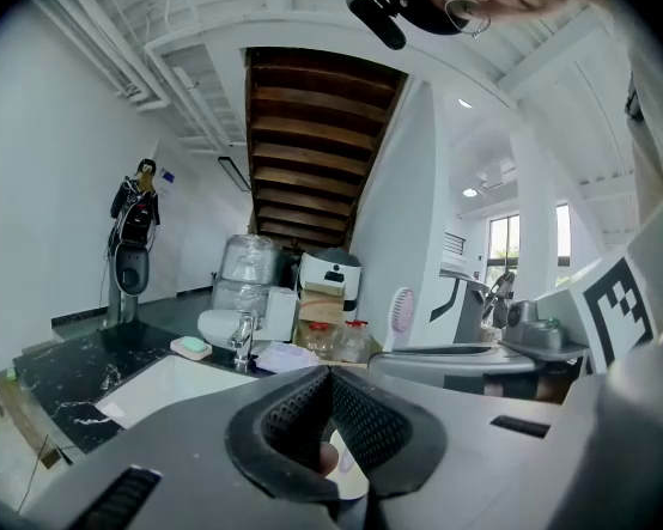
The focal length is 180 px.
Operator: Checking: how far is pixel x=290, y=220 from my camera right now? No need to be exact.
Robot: approx. 8 feet
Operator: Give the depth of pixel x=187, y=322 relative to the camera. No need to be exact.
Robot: approx. 6 feet
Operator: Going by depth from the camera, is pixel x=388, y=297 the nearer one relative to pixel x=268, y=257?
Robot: yep
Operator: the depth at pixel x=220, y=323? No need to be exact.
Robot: approx. 3 feet
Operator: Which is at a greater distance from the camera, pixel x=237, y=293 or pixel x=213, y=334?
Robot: pixel x=237, y=293
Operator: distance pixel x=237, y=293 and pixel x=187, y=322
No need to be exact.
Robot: approx. 4 feet
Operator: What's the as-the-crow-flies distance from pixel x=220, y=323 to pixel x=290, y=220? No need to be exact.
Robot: approx. 6 feet
